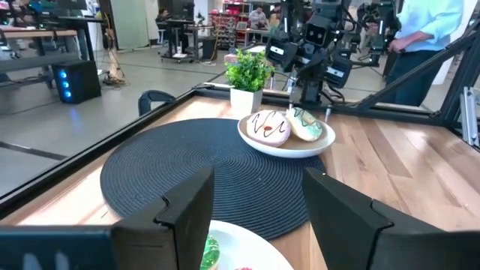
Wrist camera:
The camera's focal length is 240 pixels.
If a depth map placed the small pink-iced donut @ (268,128) at the distance where the green donut @ (211,258) really is, would the mapped distance for the small pink-iced donut @ (268,128) be too low or too high? too low
Suppose scene points in front of the lens get negative z values. Which object's z is the minimum of the two, the green donut @ (211,258) or the small pink-iced donut @ (268,128)? the small pink-iced donut
